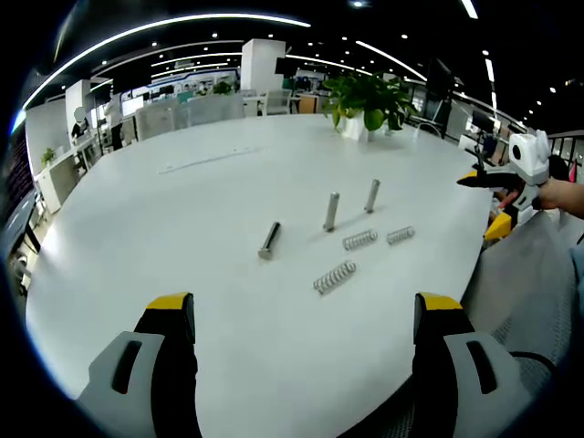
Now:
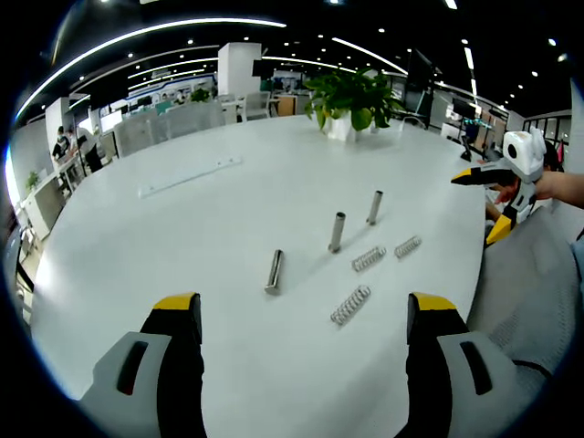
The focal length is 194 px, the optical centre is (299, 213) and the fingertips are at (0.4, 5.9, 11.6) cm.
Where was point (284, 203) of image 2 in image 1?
[290, 187]
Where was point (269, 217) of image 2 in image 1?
[274, 197]
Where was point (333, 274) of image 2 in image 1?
[324, 249]
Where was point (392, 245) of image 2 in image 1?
[385, 232]
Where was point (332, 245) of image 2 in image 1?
[327, 225]
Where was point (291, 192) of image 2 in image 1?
[298, 179]
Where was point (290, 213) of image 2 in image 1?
[294, 195]
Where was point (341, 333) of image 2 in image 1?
[323, 301]
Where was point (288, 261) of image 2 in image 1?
[284, 233]
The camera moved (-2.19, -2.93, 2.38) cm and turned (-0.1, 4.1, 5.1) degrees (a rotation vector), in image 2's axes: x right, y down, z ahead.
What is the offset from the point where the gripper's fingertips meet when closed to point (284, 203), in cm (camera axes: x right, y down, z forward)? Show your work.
Match in image 1: (290, 187)
Lens distortion: small
Corrected for the turn = (290, 187) rotated by (0.1, -4.1, -5.1) degrees = (274, 188)
Shift in y = 188 − 203 = -15 px
Pixels from centre = 188 − 213 = -25 px
Depth = (focal length × move down − pixels from centre × move ahead) / shift = (194 × (-2.93) − (-25) × 2.38) / (-15) = (-568.42 − (-59.5)) / (-15) = -508.92 / (-15) = 33.9 cm
Right of the camera = (x − centre x) × depth / focal length = (284 − 299) × 33.9 / 194 = -2.6 cm
Down from the camera = (y − centre y) × depth / focal length = (203 − 213) × 33.9 / 194 = -1.7 cm
Offset = (right, down, depth) − fingertips = (-2.6, -1.7, 33.9) − (0.4, 5.9, 11.6) = (-3.0, -7.6, 22.3) cm
Would closing now pinch that exact spot? no
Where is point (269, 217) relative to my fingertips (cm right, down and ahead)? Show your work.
Match in image 1: (274, 197)
Lens distortion: small
Corrected for the turn = (274, 197) rotated by (0.1, -4.1, -5.1) degrees = (258, 199)
Shift in y = 199 − 217 = -18 px
Pixels from centre = 199 − 213 = -14 px
Depth = (focal length × move down − pixels from centre × move ahead) / shift = (194 × (-2.93) − (-14) × 2.38) / (-18) = (-568.42 − (-33.32)) / (-18) = -535.1 / (-18) = 29.7 cm
Right of the camera = (x − centre x) × depth / focal length = (269 − 299) × 29.7 / 194 = -4.6 cm
Down from the camera = (y − centre y) × depth / focal length = (217 − 213) × 29.7 / 194 = 0.6 cm
Offset = (right, down, depth) − fingertips = (-4.6, 0.6, 29.7) − (0.4, 5.9, 11.6) = (-5.0, -5.3, 18.1) cm
Would closing now pinch that exact spot? no
